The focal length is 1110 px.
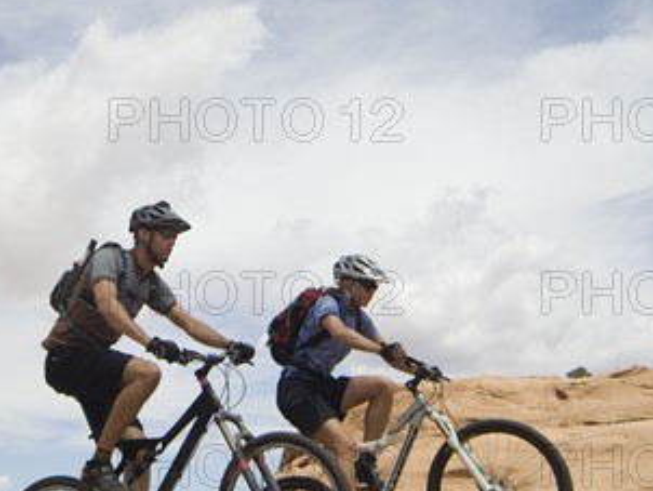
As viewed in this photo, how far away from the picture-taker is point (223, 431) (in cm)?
686

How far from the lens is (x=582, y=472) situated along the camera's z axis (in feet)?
76.8

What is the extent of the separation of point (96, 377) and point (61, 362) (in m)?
0.28

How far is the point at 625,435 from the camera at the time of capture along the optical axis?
25744 millimetres

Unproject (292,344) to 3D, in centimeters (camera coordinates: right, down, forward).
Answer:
(-23, 69, 776)

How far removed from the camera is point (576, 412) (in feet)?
106

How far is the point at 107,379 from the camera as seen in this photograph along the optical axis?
7028 mm

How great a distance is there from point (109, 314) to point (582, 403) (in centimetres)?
2832

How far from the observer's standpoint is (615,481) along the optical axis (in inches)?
893

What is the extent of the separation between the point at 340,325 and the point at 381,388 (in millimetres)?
580

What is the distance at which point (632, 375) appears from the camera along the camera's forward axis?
36574 millimetres

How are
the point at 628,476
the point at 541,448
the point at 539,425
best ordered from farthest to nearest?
the point at 539,425 → the point at 628,476 → the point at 541,448

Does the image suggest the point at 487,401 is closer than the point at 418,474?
No

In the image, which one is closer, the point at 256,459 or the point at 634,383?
the point at 256,459

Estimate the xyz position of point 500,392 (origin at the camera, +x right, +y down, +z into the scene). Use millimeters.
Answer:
(5285, 4480, 33923)

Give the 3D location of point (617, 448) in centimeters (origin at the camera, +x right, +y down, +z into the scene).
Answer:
(641, 449, 2463)

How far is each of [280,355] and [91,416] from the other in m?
1.37

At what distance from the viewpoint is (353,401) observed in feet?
25.1

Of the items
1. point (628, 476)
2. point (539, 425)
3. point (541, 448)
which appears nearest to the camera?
point (541, 448)

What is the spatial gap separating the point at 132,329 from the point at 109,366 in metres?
0.38

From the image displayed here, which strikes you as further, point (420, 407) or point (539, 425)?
point (539, 425)

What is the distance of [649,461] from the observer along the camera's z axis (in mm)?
23338

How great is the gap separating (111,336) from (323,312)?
1432 mm
